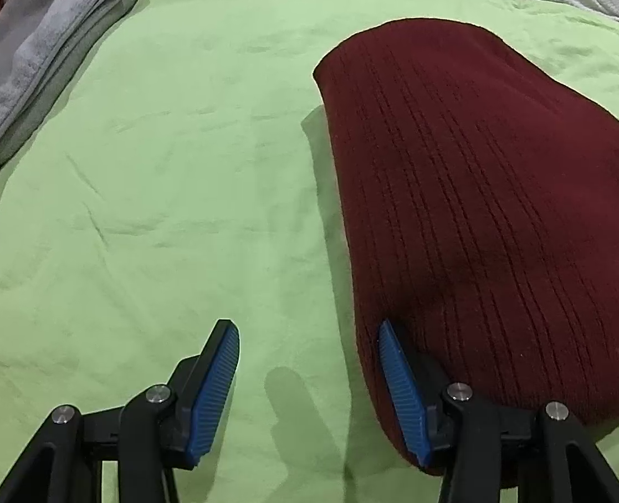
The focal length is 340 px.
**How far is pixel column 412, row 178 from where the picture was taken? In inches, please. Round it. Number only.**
5

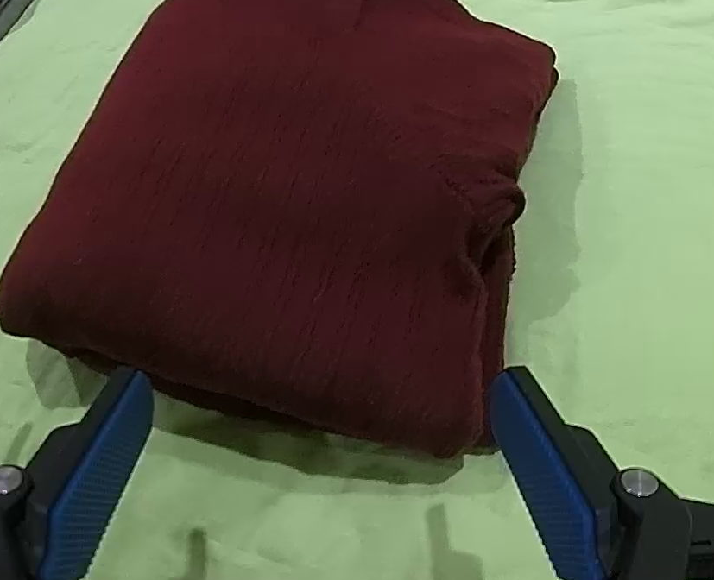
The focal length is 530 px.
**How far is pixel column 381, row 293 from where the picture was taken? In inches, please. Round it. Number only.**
8

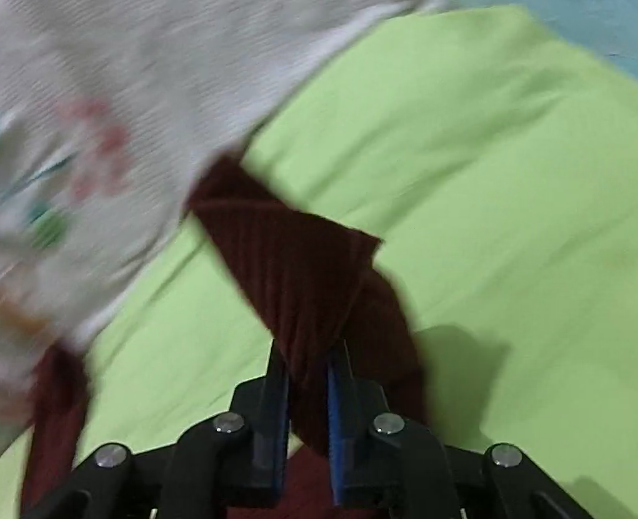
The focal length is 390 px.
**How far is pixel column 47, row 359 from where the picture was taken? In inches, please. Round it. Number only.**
18

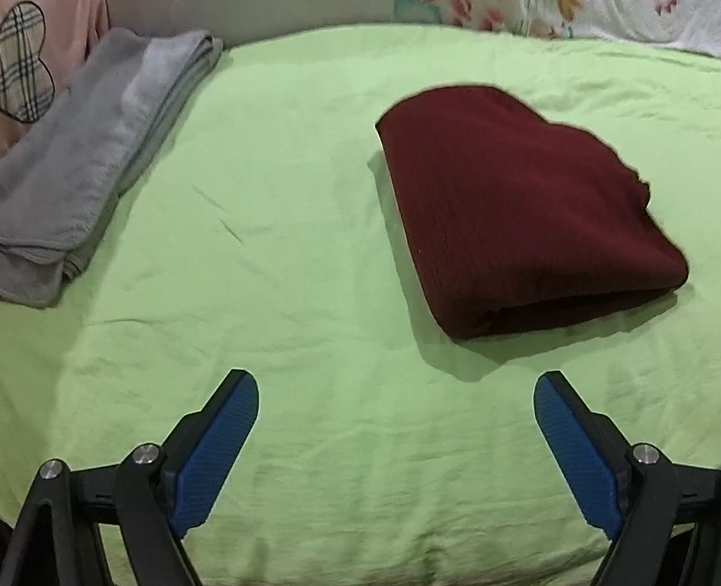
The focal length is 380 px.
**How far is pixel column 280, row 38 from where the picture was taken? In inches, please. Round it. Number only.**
22

